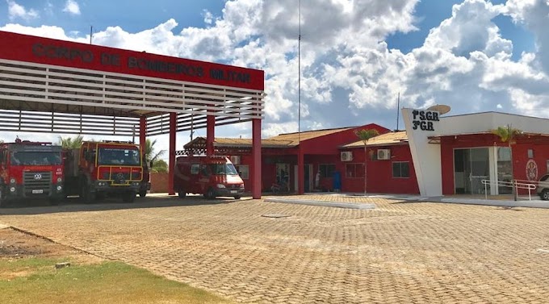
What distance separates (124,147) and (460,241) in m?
16.2

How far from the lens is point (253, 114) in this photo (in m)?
26.8

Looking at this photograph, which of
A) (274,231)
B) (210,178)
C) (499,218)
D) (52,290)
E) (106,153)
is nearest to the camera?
(52,290)

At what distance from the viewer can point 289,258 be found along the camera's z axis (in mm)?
9102

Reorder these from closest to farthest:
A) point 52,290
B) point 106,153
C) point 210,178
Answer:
point 52,290, point 106,153, point 210,178

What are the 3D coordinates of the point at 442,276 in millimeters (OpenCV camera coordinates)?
(2635, 1946, 7602)

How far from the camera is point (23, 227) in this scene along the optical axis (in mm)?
13391

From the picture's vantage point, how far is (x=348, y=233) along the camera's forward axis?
12.8m

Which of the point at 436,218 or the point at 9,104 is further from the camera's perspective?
the point at 9,104

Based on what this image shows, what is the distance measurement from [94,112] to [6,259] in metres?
22.9

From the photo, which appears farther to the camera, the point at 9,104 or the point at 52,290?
the point at 9,104

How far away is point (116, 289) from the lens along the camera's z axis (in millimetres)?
6355

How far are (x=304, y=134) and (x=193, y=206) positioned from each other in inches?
798

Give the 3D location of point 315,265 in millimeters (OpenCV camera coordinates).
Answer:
(707, 1973, 8414)

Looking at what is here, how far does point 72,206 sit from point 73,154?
11.5 ft

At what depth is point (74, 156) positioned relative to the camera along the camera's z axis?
2362 centimetres

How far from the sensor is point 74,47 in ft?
71.3

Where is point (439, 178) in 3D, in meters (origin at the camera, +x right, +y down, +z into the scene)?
(9.56, 1.54, 28.11)

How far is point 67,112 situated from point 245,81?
37.9ft

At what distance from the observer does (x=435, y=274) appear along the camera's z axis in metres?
7.72

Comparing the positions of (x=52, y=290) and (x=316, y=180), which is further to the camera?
(x=316, y=180)

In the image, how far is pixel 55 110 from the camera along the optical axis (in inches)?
1144

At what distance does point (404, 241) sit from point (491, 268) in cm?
323
